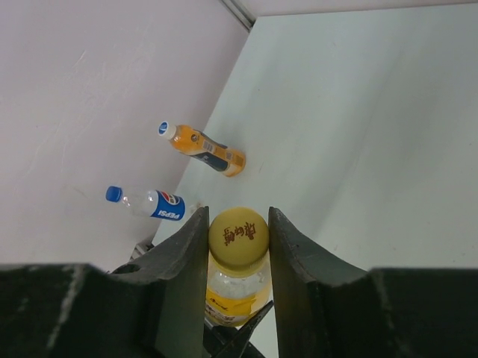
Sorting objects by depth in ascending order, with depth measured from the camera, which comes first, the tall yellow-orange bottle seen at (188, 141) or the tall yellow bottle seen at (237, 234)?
The tall yellow bottle
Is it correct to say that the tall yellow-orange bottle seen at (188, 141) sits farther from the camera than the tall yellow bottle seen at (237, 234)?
Yes
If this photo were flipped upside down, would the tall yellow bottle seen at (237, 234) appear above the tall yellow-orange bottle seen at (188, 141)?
Yes
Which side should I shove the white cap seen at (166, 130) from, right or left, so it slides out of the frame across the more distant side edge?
Left
